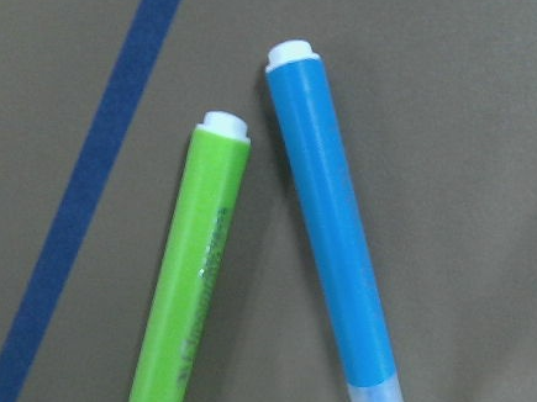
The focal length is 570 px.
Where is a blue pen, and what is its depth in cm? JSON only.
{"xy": [294, 72], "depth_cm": 15.0}
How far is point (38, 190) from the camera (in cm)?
17.0
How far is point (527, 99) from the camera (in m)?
0.166
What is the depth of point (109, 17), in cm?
16.2
